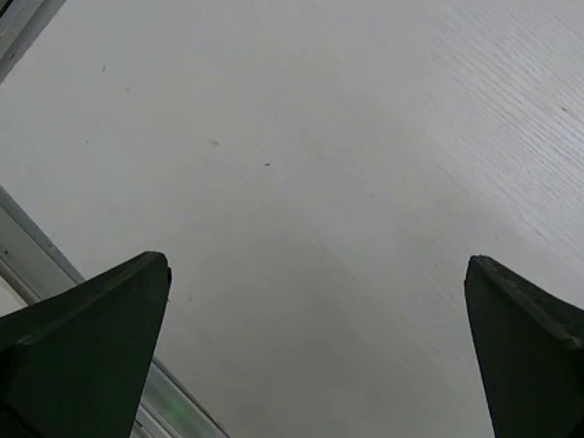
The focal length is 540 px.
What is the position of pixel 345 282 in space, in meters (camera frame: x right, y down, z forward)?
(0.034, 0.039, 0.335)

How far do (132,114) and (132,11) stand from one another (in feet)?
0.23

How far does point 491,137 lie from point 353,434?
0.20 metres

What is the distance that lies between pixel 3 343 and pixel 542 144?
293 mm

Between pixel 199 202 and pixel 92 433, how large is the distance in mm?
256

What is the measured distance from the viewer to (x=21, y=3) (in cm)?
41.9

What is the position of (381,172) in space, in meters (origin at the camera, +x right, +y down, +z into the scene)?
(0.055, -0.029, 0.327)

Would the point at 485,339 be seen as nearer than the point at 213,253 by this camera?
Yes

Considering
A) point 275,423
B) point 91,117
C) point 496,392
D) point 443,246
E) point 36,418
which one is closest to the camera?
point 36,418

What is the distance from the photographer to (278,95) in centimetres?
34.3

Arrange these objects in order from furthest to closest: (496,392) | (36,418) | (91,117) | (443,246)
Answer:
(91,117), (443,246), (496,392), (36,418)

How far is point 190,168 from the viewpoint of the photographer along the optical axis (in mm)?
361

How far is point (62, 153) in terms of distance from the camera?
38.7cm

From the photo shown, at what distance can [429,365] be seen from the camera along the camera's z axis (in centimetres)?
32.2

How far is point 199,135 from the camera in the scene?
35.8 centimetres

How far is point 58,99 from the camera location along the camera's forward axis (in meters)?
0.39

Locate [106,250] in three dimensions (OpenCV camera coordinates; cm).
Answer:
(-12.6, 2.1, 37.9)

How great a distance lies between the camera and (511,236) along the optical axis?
1.008 ft

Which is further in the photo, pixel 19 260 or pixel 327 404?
pixel 19 260

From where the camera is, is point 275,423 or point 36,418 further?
point 275,423

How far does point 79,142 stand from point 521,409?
0.35 meters

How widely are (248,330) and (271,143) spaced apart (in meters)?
0.12

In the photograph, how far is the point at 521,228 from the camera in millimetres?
306
